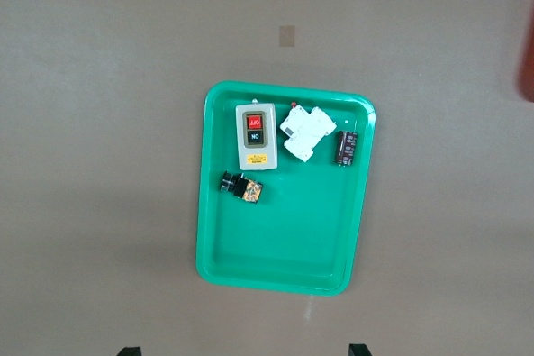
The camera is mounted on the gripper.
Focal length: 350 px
> How should I move, left or right, to get my gripper in line with the tray at x=289, y=242?
right
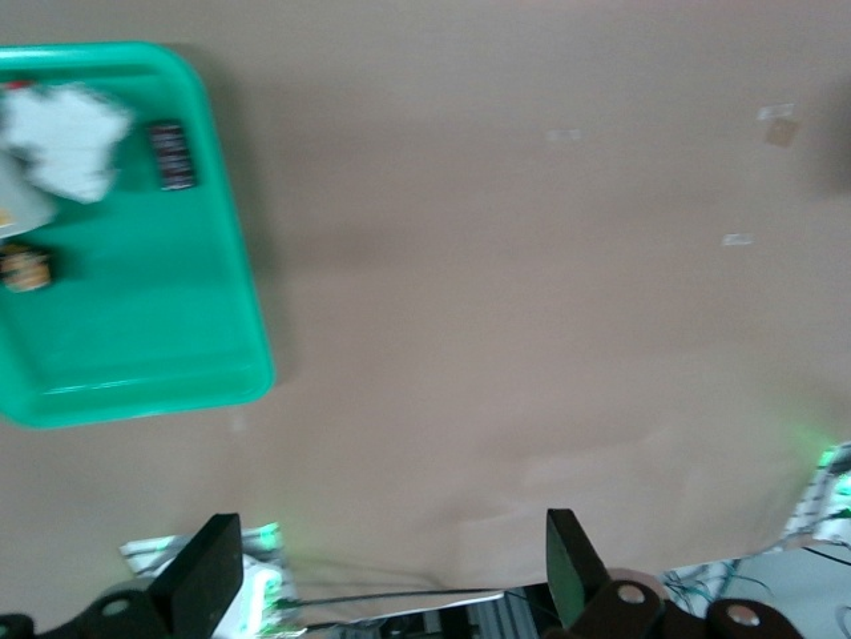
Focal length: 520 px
> How should I move, left or right, to get my gripper in line with the tray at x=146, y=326?
left
